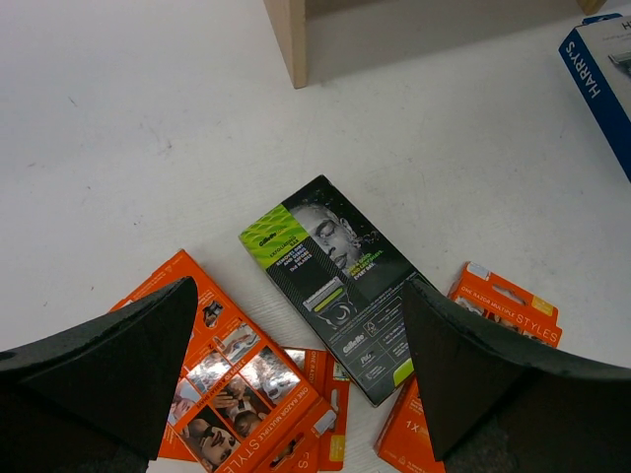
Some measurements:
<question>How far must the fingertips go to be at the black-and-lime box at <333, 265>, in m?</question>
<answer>0.174 m</answer>
